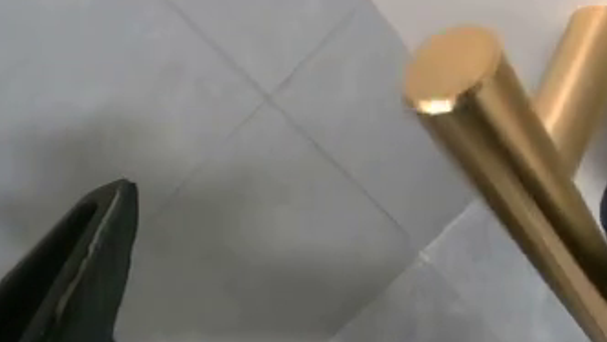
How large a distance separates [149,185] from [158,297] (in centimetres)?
16.9

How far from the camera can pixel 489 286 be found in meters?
0.808

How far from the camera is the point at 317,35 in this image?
64.4 centimetres

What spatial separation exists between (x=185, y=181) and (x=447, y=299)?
40.8 cm

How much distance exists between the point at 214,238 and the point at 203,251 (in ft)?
0.075

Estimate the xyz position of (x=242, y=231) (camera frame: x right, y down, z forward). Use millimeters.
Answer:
(-77, 77, 757)

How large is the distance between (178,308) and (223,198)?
0.589 ft

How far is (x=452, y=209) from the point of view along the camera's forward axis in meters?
0.874

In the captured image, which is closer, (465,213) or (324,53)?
(324,53)

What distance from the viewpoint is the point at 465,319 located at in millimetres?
805

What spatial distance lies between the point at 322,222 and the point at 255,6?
1.006 ft

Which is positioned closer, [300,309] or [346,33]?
[346,33]

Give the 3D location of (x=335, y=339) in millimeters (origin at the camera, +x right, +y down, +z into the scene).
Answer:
(51, 265, 919)

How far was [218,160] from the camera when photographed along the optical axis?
0.688 m

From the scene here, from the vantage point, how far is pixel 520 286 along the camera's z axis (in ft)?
2.560

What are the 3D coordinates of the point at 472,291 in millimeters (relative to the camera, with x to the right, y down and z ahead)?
(238, 170, 819)

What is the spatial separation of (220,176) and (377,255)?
0.290m

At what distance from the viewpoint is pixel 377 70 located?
691 millimetres

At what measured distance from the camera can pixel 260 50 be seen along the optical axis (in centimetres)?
62.8

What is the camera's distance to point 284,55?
0.640 meters
